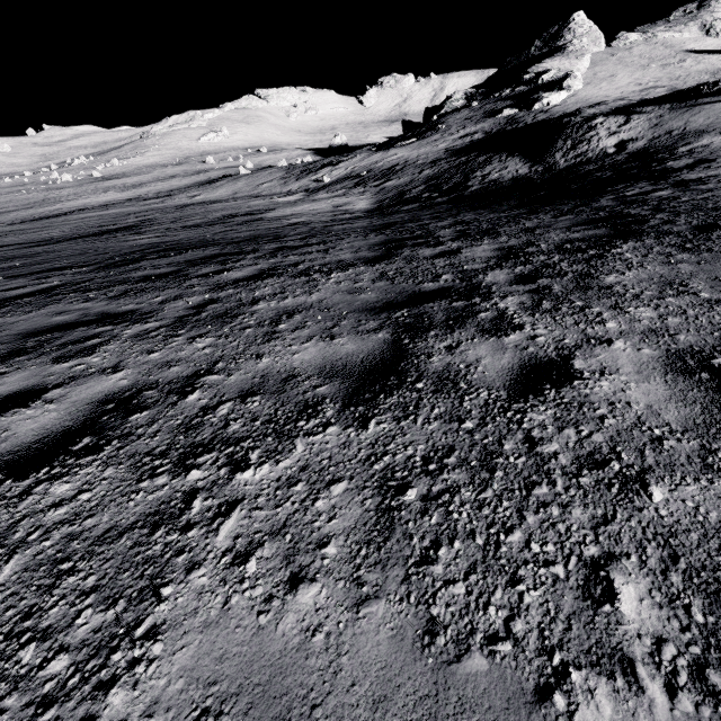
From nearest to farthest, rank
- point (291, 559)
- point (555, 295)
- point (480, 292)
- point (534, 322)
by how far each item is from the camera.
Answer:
point (291, 559) → point (534, 322) → point (555, 295) → point (480, 292)

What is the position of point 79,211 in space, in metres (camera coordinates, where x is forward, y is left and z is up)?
(40.19, 31.33, 16.64)

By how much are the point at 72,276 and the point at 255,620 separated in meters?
8.84

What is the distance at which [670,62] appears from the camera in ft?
151

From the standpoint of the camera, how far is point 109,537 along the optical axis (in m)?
1.69

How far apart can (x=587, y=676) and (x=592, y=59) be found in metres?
76.4

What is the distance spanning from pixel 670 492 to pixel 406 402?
1378 millimetres

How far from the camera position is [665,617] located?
3.96 ft

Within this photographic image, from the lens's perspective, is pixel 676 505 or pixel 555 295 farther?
pixel 555 295

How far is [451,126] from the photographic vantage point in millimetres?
45219

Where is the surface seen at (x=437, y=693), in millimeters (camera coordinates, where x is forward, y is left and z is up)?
(1099, -235, -1015)

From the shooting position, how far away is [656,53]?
4966 cm

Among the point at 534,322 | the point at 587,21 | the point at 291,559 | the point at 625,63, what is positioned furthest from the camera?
the point at 587,21

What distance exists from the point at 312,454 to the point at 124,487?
40.5 inches

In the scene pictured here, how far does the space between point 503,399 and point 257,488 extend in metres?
1.58

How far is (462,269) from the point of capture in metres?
5.13

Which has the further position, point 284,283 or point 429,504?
point 284,283

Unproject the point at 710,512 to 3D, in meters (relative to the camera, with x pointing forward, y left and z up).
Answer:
(1.52, -1.47, -0.64)

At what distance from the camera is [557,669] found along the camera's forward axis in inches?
44.1

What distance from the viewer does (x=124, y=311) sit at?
4812 millimetres

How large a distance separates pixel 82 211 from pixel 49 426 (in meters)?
50.1

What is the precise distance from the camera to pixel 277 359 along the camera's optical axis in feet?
10.2

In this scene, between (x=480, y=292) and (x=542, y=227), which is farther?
(x=542, y=227)
